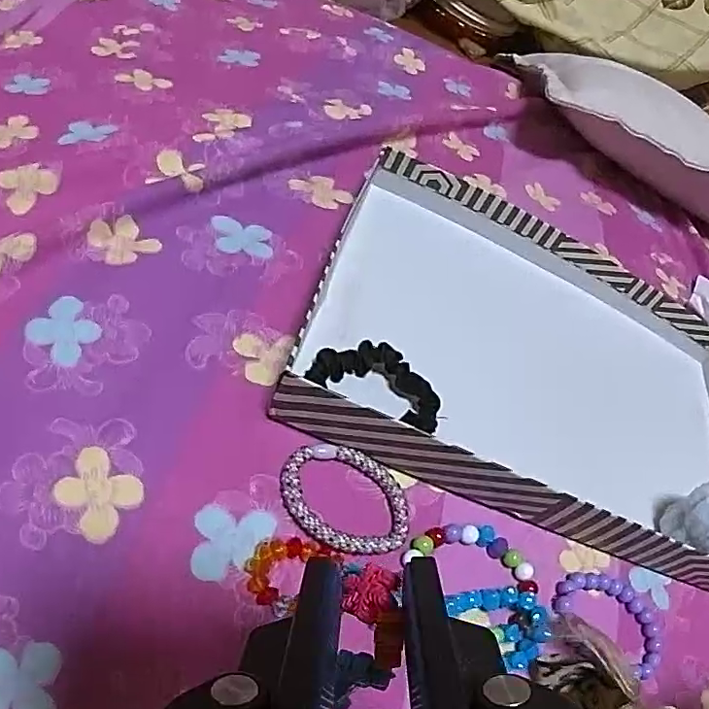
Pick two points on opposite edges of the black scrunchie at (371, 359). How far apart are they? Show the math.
Physical span ~ 6.8 cm
Edges: (320, 349), (439, 402)
Span in the image = sqrt((439 - 320)**2 + (402 - 349)**2) = 130 px
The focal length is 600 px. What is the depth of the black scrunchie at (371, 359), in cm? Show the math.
Depth = focal length * physical span / span in the image = 600 * 6.8 / 130 = 31.4 cm
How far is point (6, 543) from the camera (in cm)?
20.7
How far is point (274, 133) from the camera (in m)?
0.384
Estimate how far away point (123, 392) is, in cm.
26.3
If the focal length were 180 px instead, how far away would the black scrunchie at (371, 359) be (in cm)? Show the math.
Depth = focal length * physical span / span in the image = 180 * 6.8 / 130 = 9.4 cm
